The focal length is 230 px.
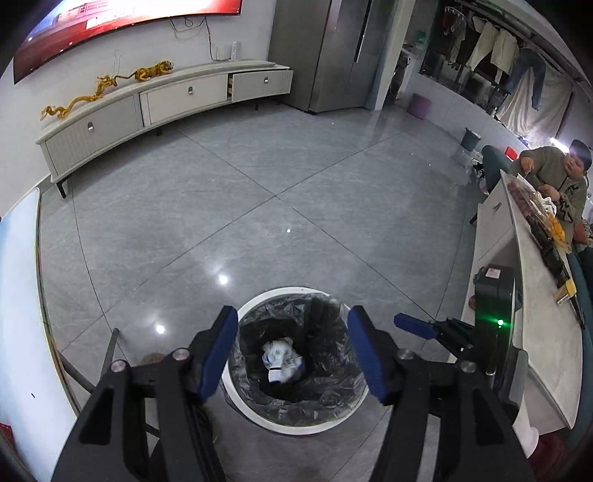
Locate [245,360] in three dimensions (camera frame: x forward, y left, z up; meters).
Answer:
(0.319, 0.075, -0.172)

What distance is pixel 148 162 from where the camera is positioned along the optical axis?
971 mm

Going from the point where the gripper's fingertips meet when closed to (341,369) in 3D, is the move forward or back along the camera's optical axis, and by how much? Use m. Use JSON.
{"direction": "forward", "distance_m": 0.197}

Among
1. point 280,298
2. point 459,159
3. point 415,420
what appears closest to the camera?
point 415,420

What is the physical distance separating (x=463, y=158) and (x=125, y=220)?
3.02 metres

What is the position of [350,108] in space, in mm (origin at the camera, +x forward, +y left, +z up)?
(1950, -578, 1441)

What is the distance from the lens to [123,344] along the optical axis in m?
0.47

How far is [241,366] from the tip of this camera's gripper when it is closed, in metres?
0.23

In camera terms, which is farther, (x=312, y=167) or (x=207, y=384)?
(x=312, y=167)

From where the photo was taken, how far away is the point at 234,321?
112 millimetres

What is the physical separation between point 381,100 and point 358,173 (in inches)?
69.43

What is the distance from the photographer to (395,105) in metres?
2.66

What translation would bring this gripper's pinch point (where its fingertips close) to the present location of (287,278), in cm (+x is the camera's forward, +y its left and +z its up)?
(56.5, 1.9, -5.3)

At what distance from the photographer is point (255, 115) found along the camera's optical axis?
1.45m

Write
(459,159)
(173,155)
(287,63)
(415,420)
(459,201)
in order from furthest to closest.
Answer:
(459,159) → (287,63) → (459,201) → (173,155) → (415,420)

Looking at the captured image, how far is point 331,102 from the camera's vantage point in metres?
1.62

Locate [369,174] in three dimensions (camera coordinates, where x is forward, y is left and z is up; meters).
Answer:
(1.162, -0.419, 0.416)

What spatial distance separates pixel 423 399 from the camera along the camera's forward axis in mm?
50

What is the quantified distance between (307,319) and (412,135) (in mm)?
2273

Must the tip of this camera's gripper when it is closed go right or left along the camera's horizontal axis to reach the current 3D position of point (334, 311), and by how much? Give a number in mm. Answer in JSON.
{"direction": "right", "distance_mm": 67}

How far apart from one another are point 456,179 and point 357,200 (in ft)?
3.94

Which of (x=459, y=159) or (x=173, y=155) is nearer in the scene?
(x=173, y=155)

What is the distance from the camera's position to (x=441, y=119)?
2.52 m

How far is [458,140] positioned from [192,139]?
351.2cm

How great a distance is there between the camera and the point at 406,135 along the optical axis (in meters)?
1.79

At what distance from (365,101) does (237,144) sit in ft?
5.54

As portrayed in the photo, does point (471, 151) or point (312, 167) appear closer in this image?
point (312, 167)
